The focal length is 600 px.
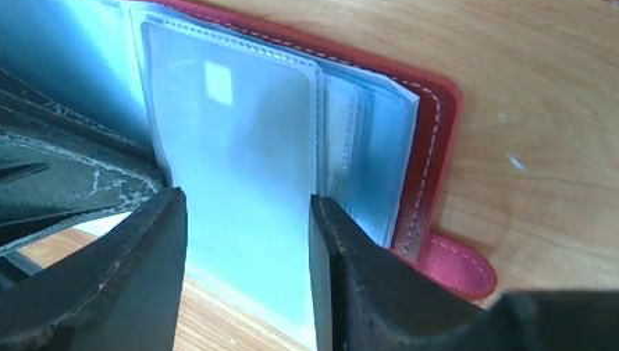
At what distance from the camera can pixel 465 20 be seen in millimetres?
116

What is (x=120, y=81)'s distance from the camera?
170 mm

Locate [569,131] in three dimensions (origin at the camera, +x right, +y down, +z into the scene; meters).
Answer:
(0.050, -0.009, 0.118)

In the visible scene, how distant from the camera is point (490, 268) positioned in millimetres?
146

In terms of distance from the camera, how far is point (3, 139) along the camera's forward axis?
0.156m

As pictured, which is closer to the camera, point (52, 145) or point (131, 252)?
point (131, 252)

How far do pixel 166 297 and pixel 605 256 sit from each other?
91 millimetres

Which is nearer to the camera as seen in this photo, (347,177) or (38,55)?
(347,177)

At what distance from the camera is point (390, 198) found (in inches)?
5.59

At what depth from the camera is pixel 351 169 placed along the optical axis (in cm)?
14.2

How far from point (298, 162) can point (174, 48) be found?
43 mm

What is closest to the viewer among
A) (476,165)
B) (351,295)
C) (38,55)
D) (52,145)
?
(351,295)

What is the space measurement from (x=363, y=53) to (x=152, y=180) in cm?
7.9

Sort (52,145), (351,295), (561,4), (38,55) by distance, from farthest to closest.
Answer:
(38,55) > (52,145) > (561,4) > (351,295)

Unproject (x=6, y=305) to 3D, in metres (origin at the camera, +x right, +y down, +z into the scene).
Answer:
(-0.039, 0.017, 0.076)

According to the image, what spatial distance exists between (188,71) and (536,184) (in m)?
0.087

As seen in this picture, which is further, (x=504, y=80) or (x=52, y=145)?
(x=52, y=145)

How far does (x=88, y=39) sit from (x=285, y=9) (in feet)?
0.218

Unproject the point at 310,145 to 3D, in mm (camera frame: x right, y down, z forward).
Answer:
(0, -7, 144)

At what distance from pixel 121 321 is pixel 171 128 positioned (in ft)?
0.285

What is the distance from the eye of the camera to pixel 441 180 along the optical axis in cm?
13.8

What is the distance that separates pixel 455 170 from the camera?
5.39 inches

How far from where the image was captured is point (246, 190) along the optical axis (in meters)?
0.165
